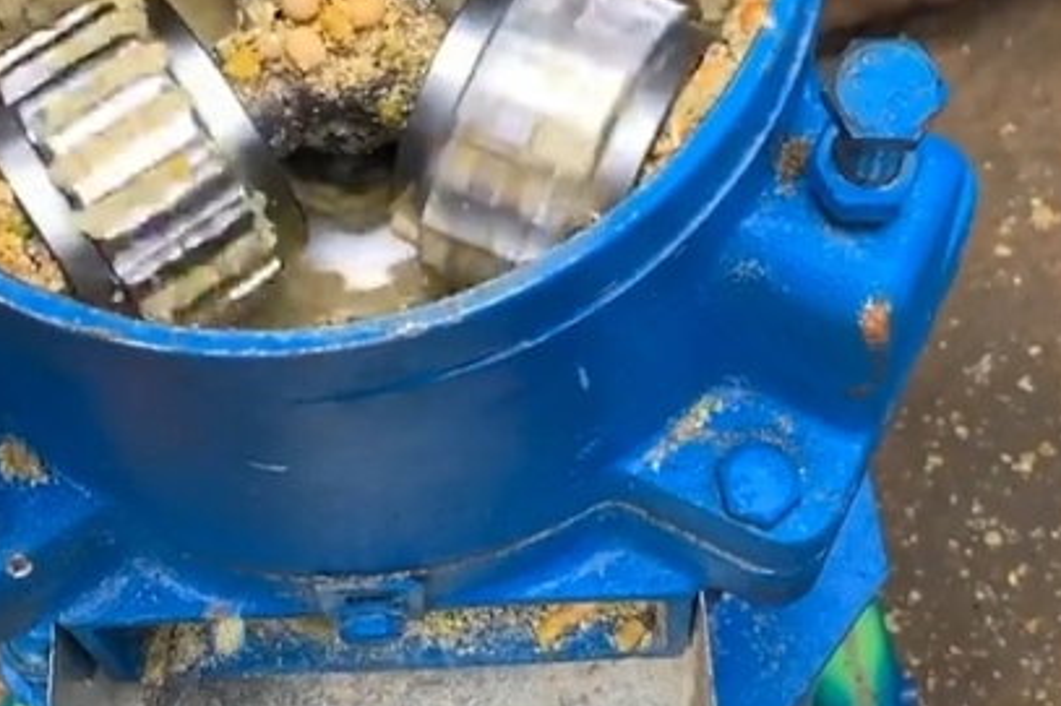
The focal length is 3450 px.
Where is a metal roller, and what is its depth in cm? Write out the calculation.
Position in the image: (134, 162)
Endpoints: (29, 35), (248, 298)
Apparent span = √((248 - 29)² + (298 - 35)²) = 342 px
Real span ≈ 5.5 cm
Distance = focal length · real span / apparent span = 3450 · 5.5 / 342 = 55.5 cm
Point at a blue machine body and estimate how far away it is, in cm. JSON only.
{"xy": [410, 412], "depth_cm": 53.0}
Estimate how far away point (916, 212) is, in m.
0.57
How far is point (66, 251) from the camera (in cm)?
55.2
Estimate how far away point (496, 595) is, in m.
0.60
